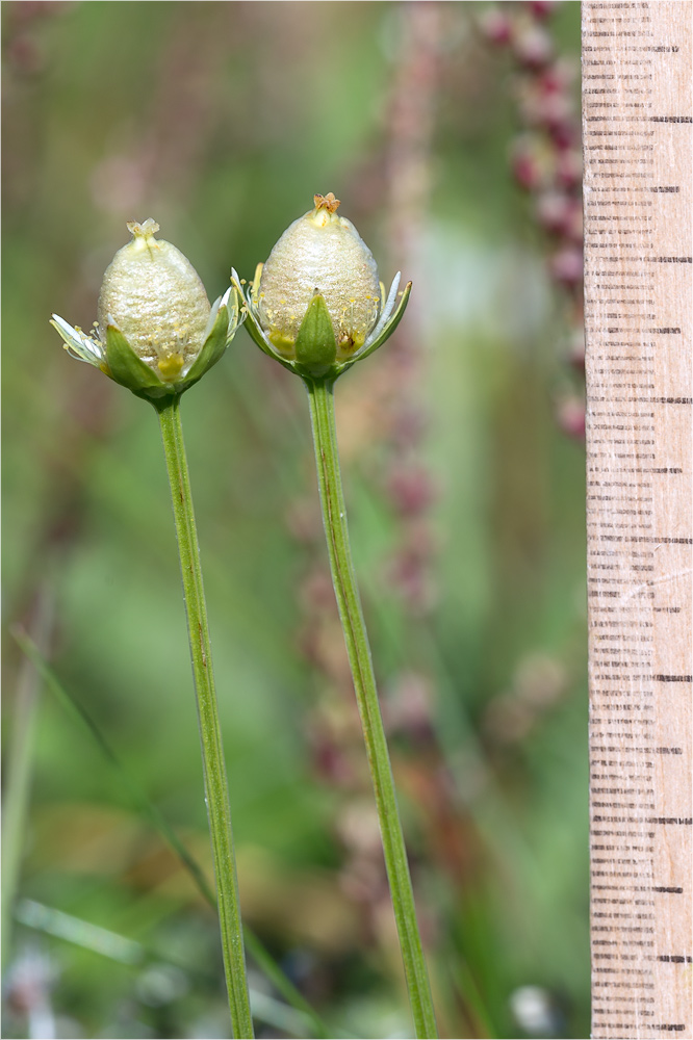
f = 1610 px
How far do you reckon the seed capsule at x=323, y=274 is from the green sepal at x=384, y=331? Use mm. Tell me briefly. About 6 millimeters apart.
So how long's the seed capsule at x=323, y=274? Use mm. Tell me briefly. close to 12 millimeters
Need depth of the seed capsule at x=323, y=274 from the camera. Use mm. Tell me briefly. Maybe 116 millimeters.
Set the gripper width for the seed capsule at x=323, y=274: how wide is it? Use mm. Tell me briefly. Around 9 millimeters across.
